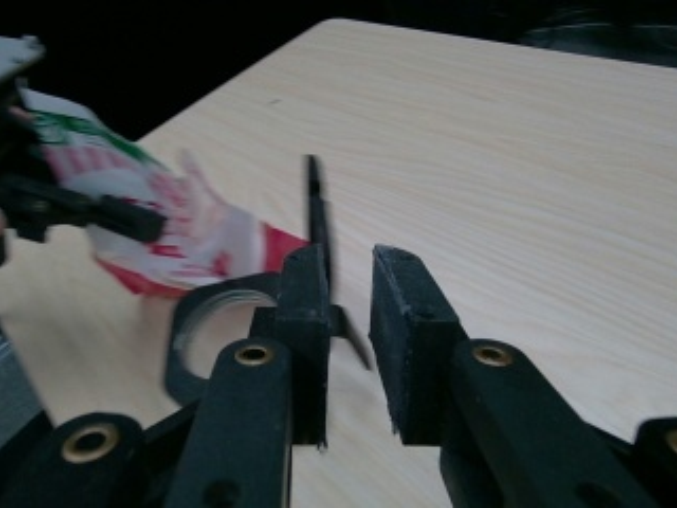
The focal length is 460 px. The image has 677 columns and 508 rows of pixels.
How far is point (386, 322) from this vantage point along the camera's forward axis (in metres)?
0.09

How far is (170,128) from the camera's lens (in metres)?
0.58

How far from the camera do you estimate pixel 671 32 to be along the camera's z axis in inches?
60.04

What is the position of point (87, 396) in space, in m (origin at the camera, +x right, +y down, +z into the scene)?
(-0.186, 0.106, 0.328)

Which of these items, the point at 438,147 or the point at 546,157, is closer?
the point at 546,157

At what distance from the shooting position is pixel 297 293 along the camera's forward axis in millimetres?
84

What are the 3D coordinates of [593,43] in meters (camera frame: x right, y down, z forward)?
(0.857, -0.711, 1.600)

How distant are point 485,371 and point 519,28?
1.94 m

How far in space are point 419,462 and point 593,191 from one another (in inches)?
9.97

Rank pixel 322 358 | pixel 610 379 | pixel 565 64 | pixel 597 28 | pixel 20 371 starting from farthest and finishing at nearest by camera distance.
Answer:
pixel 597 28
pixel 20 371
pixel 565 64
pixel 610 379
pixel 322 358

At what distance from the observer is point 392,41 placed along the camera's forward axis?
2.021 ft

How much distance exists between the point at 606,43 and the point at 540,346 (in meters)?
1.68

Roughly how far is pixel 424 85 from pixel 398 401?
1.646 ft

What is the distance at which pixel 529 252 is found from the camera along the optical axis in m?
0.34

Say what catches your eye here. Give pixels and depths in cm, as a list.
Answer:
- bag [178, 233]: 27.6 cm

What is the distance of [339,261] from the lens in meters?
0.37

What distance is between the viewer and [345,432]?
0.28 metres

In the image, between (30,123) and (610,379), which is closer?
(30,123)
